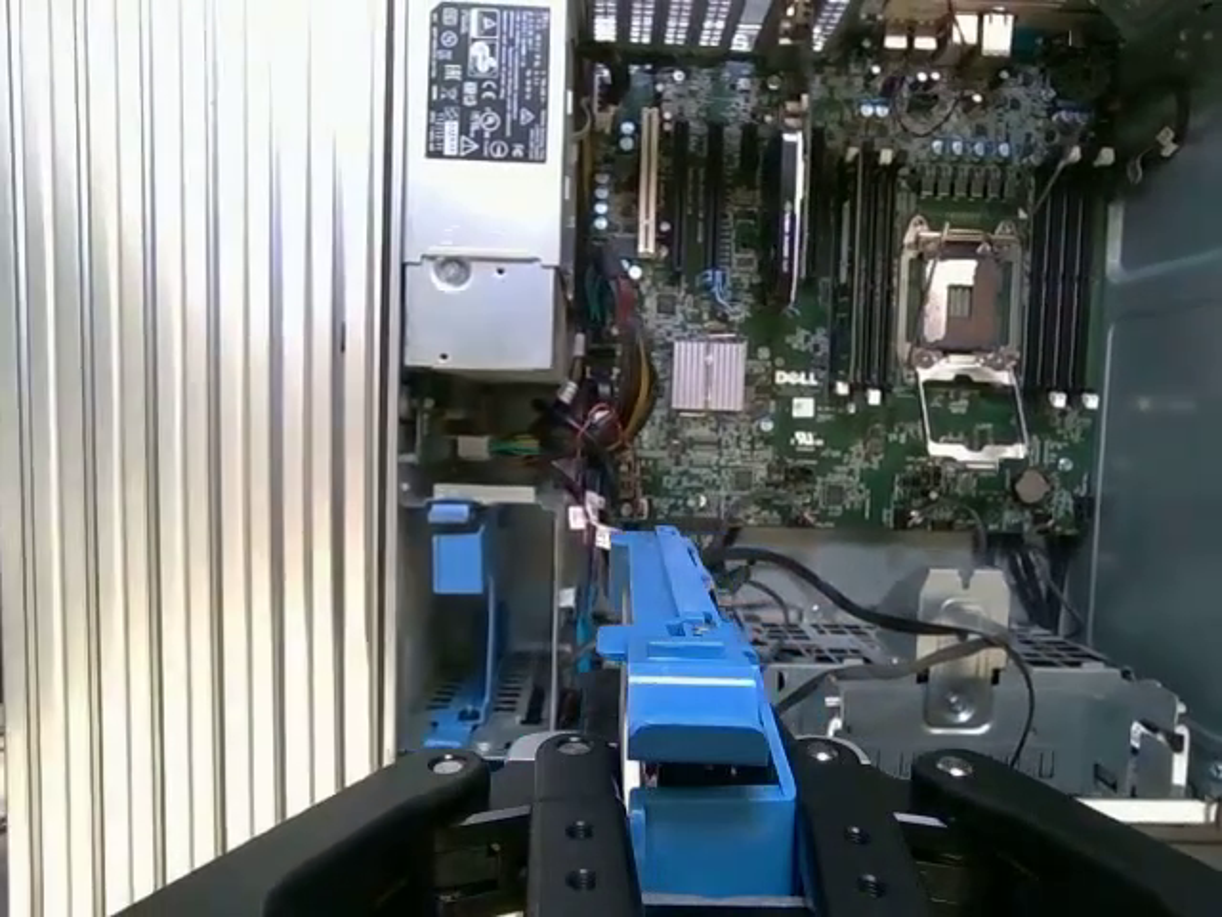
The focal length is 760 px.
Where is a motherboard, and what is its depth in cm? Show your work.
Position in the image: (860, 253)
Edge pixels: (835, 526), (847, 58)
Size in the image = sqrt((847 - 835)^2 + (526 - 58)^2) = 468 px
Real size ≈ 28.9 cm
Distance from the camera = focal length * real size / size in the image = 760 * 28.9 / 468 = 46.9 cm
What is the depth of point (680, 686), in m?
0.104
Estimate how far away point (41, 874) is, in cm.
50.7
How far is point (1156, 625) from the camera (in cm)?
41.8
